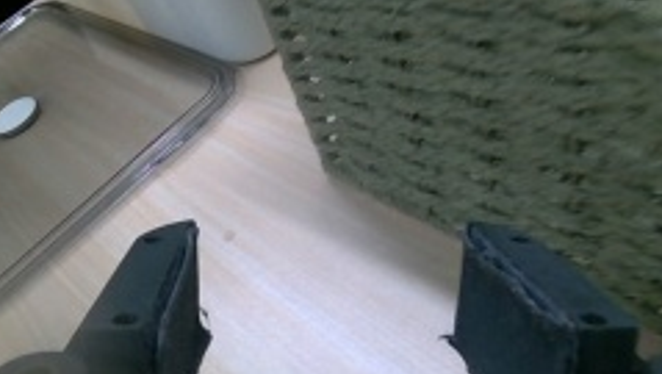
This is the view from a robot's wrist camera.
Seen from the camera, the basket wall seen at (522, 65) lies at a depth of 0.156 m.
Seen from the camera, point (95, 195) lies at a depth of 0.313 m.
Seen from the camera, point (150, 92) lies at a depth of 0.371 m.
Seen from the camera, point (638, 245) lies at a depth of 0.169 m.
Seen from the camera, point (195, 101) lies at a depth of 0.349 m.
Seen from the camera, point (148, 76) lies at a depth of 0.386 m.
